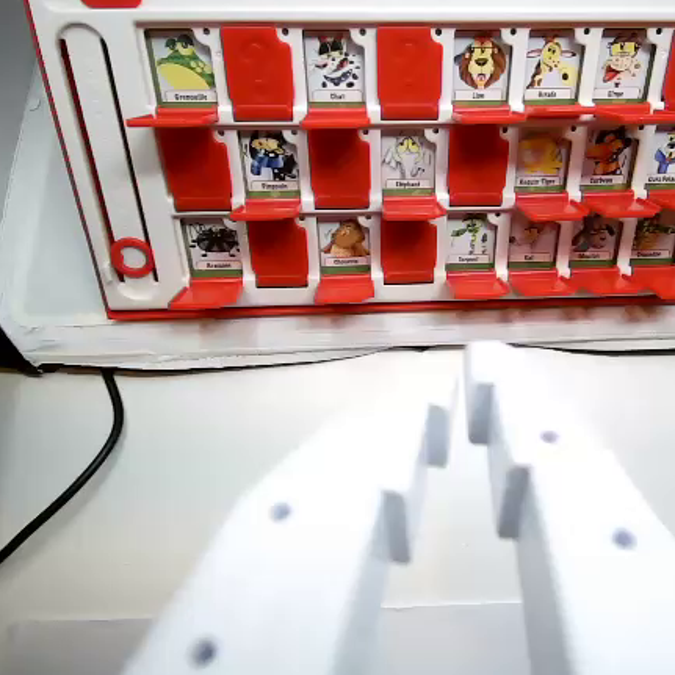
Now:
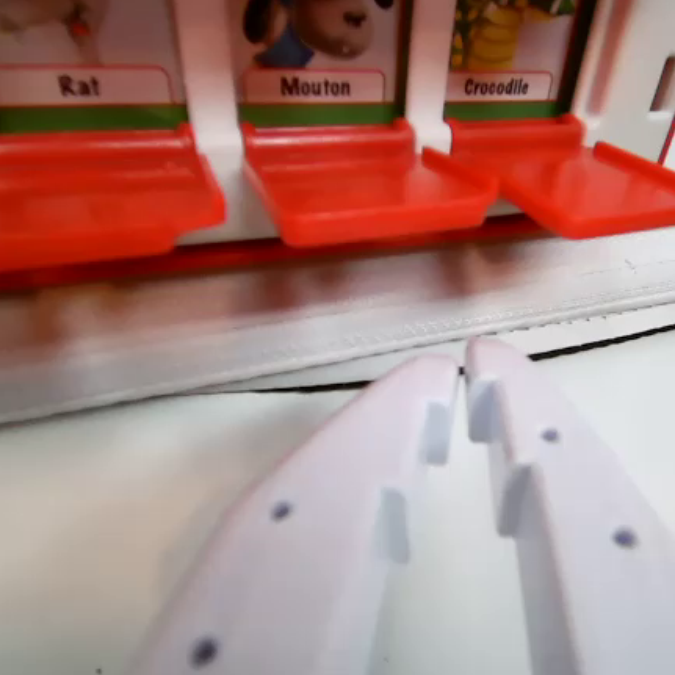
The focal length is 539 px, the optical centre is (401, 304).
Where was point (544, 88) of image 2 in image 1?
[667, 254]
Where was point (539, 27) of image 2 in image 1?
[664, 237]
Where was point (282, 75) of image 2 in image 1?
[581, 253]
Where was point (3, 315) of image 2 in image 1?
[499, 314]
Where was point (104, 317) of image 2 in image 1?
[522, 317]
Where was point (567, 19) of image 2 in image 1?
[674, 234]
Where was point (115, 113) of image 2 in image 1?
[537, 263]
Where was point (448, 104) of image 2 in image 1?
[632, 259]
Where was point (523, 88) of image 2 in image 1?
[658, 254]
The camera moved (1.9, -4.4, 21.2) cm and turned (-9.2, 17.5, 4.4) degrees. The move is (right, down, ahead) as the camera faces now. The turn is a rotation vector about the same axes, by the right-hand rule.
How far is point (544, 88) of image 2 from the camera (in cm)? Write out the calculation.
Same point in image 1: (667, 254)
Lens distortion: small
With the camera's turn undone = (667, 254) rotated by (9.2, -17.5, -4.4) degrees = (481, 160)
Parallax in y = 160 - 88 = 72 px
Pixels from centre = 160 - 304 = -144 px
Depth = (focal length * move down - pixels from centre * move ahead) / parallax = (539 * (-4.4) - (-144) * 21.2) / 72 = (-2371.6 - (-3052.8)) / 72 = 681.2 / 72 = 9.5 cm
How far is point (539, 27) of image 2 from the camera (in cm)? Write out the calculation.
Same point in image 1: (664, 237)
Lens distortion: small
With the camera's turn undone = (664, 237) rotated by (9.2, -17.5, -4.4) degrees = (478, 144)
Parallax in y = 144 - 27 = 117 px
Pixels from centre = 144 - 304 = -160 px
Depth = (focal length * move down - pixels from centre * move ahead) / parallax = (539 * (-4.4) - (-160) * 21.2) / 117 = (-2371.6 - (-3392)) / 117 = 1020.4 / 117 = 8.7 cm
